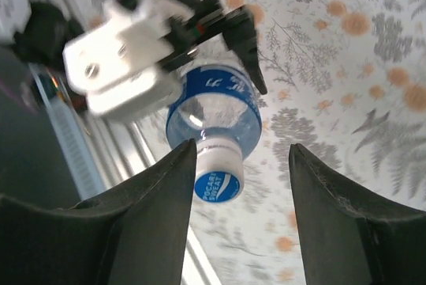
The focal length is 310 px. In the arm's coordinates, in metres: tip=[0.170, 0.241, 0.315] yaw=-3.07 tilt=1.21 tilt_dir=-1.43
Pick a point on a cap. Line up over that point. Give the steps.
Cap: at (219, 170)
Going straight down, the gripper lands at: (282, 193)
Error right in the picture ≈ -0.016 m
Error up in the picture ≈ -0.008 m, ignoring height (the point only appears above the landing spot because of the viewpoint)
Picture right, in the arm's axes = (cos(yaw), sin(yaw)) = (cos(-3.07), sin(-3.07)) = (-0.997, -0.072)
Picture up, in the arm's axes = (-sin(yaw), cos(yaw)) = (0.072, -0.997)
Move = error right · picture right + error up · picture up = -0.016 · (-0.997, -0.072) + (-0.008) · (0.072, -0.997) = (0.015, 0.009) m
New position = tip + move = (0.170, 0.241) + (0.015, 0.009) = (0.185, 0.250) m
Length of the move = √(0.015² + 0.009²) = 0.017 m
Lined up before the move (within 0.02 m)? 0.017 < 0.02, so yes
